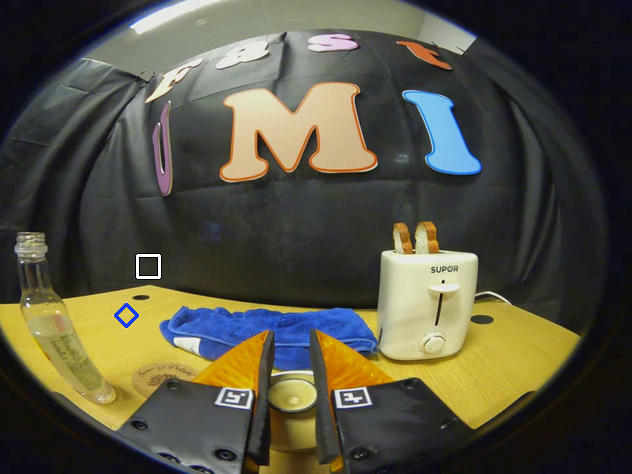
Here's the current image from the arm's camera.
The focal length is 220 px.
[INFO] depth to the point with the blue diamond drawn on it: 12 inches
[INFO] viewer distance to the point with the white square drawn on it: 23 inches
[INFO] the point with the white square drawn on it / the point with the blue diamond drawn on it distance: 13 inches
